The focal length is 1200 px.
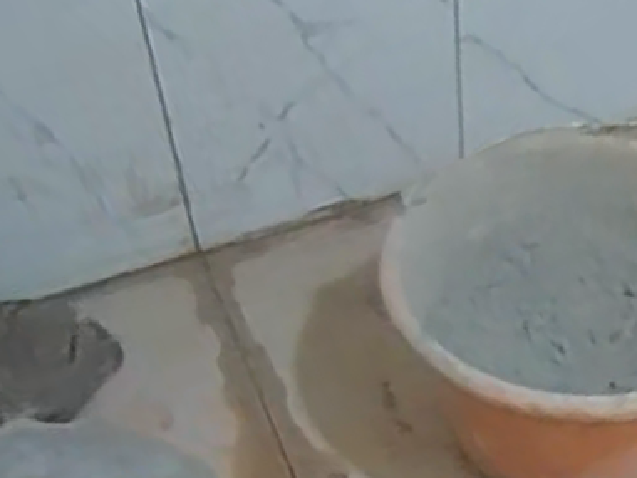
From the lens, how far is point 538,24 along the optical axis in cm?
104.4

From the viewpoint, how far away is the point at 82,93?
0.924 meters

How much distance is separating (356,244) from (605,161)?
274 millimetres

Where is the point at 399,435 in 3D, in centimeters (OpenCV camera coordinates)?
(5.9, 14.3, 86.7)

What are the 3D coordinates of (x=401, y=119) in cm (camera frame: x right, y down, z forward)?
(7.2, -10.2, 104.4)

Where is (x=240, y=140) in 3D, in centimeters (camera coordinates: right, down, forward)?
(-6.5, -8.2, 101.4)

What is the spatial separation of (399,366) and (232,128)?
246 millimetres

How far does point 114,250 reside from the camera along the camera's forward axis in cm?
102.8

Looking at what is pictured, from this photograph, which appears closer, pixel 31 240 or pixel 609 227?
pixel 609 227

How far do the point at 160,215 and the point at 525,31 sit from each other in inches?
13.78

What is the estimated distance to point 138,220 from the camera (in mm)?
1018

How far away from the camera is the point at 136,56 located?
36.63 inches

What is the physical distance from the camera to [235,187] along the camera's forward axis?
3.406 feet

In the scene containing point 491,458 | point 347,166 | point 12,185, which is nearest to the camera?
point 491,458

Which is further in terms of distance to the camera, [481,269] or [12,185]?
[12,185]

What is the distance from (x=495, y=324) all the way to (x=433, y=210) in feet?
0.301

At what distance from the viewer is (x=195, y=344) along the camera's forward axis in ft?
3.231

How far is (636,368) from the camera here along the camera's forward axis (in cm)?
81.7

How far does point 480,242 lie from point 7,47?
369 millimetres

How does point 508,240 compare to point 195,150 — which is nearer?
point 508,240

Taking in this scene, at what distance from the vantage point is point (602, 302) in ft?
2.807

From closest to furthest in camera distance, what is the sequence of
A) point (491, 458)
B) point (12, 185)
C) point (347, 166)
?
point (491, 458), point (12, 185), point (347, 166)

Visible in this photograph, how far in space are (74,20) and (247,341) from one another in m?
0.283
